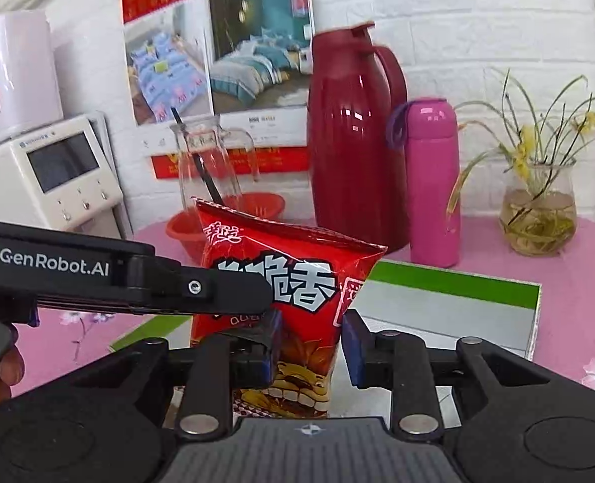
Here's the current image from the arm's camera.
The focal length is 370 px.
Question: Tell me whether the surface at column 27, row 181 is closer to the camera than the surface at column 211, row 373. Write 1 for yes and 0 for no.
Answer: 0

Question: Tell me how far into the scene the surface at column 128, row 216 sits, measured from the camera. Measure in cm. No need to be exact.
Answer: About 83 centimetres.

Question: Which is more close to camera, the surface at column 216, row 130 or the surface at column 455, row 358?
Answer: The surface at column 455, row 358.

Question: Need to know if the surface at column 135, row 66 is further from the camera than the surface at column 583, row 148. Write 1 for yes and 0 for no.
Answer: 1

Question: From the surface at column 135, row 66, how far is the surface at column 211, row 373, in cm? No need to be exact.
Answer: About 73 centimetres.

